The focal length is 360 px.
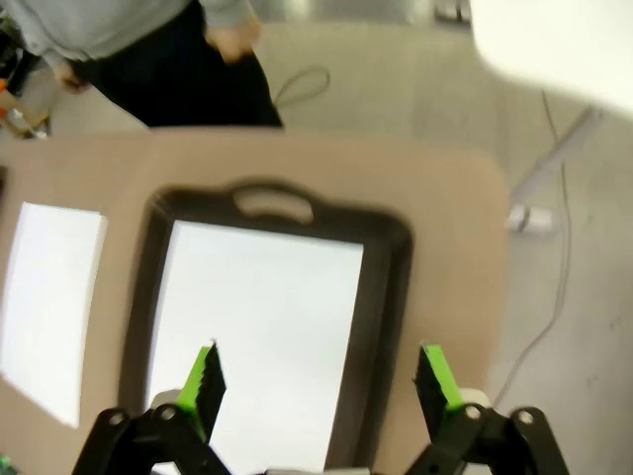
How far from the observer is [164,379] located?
14.06 inches

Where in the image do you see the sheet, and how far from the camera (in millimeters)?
[262, 317], 353 millimeters

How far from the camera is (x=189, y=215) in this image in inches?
15.07

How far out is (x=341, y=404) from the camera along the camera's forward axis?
0.324 metres

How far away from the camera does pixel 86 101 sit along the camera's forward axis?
5.522ft

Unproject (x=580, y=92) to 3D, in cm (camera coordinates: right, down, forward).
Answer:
(34.2, -20.3, 34.3)

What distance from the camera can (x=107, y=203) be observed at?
0.417m

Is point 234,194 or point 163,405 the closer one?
point 163,405

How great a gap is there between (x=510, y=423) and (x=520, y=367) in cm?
120.1

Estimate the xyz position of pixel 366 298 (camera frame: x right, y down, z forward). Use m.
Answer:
(0.047, 0.048, 0.339)

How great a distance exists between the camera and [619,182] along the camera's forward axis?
1075 millimetres

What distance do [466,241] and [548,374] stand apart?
1.035 metres

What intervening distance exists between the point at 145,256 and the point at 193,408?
1.017 ft

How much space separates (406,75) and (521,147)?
545 millimetres

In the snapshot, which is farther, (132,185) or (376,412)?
(132,185)

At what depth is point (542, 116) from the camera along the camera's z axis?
1188 mm

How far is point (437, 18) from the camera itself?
1.344 m

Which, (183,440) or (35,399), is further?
(35,399)
